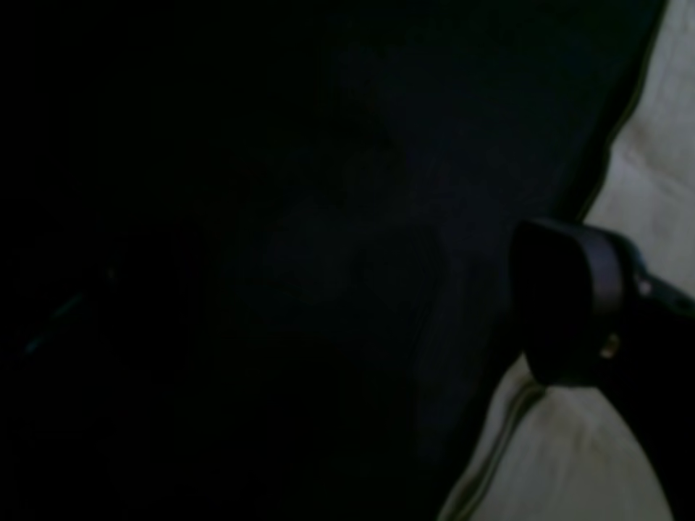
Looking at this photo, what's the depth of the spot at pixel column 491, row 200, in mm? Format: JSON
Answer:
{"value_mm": 156}
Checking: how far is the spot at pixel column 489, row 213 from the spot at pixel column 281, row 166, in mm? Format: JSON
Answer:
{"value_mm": 84}
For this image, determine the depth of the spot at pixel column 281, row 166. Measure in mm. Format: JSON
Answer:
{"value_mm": 146}
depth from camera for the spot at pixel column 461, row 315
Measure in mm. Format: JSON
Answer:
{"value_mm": 155}
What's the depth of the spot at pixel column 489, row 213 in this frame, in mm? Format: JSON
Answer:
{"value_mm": 156}
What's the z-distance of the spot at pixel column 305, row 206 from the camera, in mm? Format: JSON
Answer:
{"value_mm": 147}
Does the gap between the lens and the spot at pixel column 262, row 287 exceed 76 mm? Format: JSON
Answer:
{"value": true}
